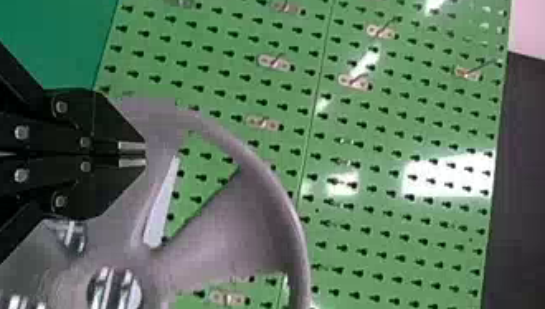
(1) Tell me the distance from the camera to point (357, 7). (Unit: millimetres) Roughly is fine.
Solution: 902
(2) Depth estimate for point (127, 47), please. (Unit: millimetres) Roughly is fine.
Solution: 822
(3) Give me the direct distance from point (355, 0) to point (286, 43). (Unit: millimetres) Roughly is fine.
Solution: 222
